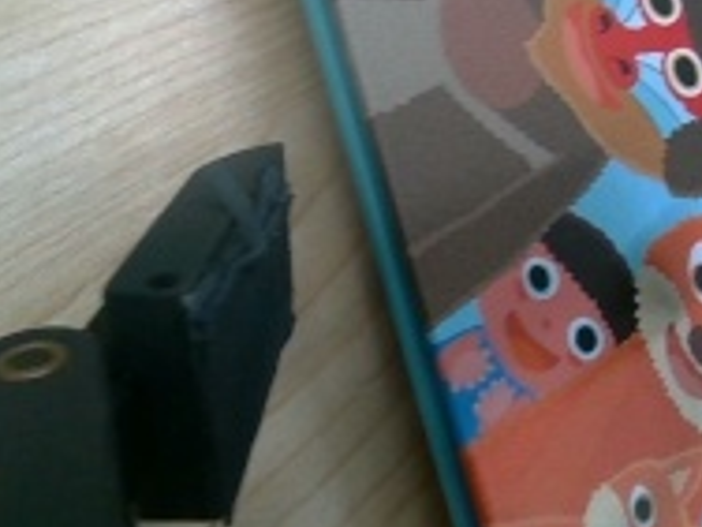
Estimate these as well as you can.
<question>In this photo, does point (311, 308) lie less than 30 centimeters from the point the shot was taken from? Format: JSON</question>
<answer>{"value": true}</answer>
<question>What distance separates point (461, 338) from the camera (cm)? Roughly is fine. Format: JSON</question>
<answer>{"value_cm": 8}</answer>
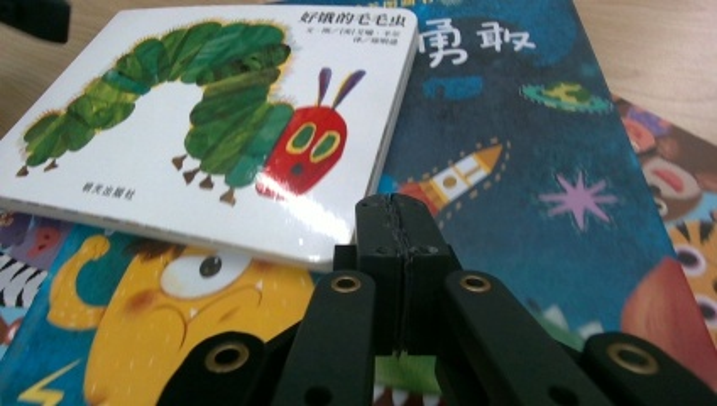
<question>In this photo, does point (218, 200) lie less than 7 centimeters from the point the shot was taken from? Format: JSON</question>
<answer>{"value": false}</answer>
<question>What distance separates point (555, 19) from the camera (cm)? Roughly is fine. Format: JSON</question>
<answer>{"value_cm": 16}</answer>
